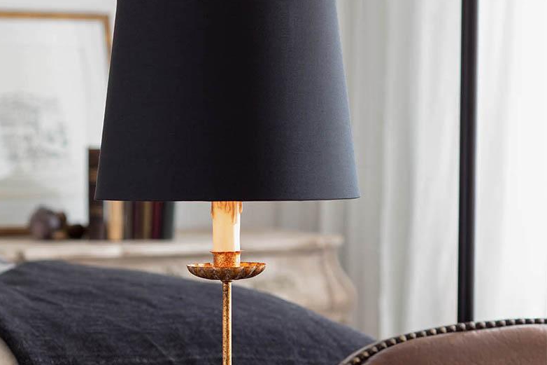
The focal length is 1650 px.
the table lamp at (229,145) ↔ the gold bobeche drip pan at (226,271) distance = 0.17 m
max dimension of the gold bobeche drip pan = 0.09 m
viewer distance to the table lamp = 1.85 m
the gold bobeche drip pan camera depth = 1.96 m
